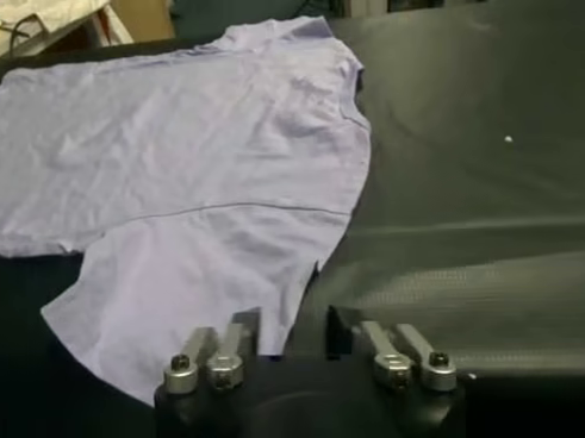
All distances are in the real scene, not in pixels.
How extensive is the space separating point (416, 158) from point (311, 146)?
3.75 inches

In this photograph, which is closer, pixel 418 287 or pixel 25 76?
pixel 418 287

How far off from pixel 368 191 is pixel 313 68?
249 mm

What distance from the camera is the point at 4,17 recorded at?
95.8cm

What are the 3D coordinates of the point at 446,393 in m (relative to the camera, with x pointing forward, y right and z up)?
(0.141, 0.055, -0.063)

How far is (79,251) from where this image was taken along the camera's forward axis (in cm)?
30.2

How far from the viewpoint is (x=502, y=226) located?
270 mm

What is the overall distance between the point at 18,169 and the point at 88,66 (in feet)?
0.91

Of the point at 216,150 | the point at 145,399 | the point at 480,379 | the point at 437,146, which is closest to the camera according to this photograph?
the point at 480,379

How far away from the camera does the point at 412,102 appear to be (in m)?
0.41

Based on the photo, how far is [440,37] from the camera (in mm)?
514

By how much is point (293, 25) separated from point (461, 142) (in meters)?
0.38

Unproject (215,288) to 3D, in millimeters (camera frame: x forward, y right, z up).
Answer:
(258, -52, -46)

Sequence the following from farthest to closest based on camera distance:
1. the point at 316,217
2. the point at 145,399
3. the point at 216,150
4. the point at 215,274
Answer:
1. the point at 216,150
2. the point at 316,217
3. the point at 215,274
4. the point at 145,399

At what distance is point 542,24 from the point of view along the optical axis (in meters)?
0.50

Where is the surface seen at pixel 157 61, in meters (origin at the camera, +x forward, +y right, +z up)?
(0.586, -0.204, 0.238)

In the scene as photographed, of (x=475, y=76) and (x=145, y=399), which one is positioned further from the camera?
(x=475, y=76)

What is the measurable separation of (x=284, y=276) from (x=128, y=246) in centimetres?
12.4

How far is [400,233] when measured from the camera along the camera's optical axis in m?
0.28

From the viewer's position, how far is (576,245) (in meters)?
0.25

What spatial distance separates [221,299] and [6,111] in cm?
49.5

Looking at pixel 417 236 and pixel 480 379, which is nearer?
pixel 480 379

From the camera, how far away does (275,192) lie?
0.33m
